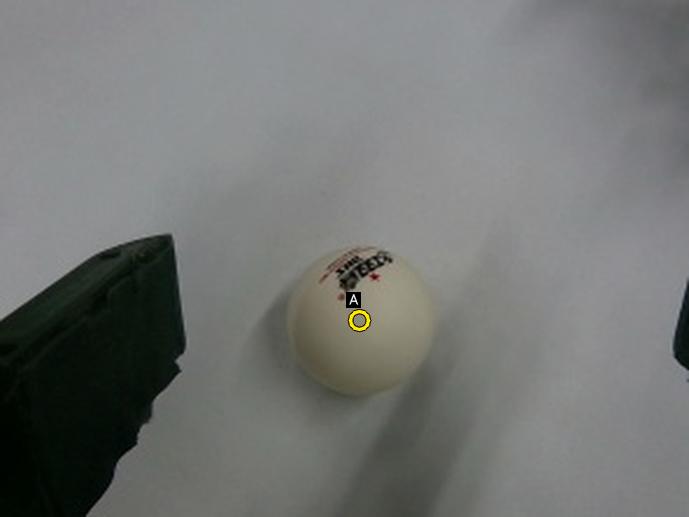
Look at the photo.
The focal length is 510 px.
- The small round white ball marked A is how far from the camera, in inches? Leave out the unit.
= 4.7
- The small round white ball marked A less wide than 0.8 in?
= nope
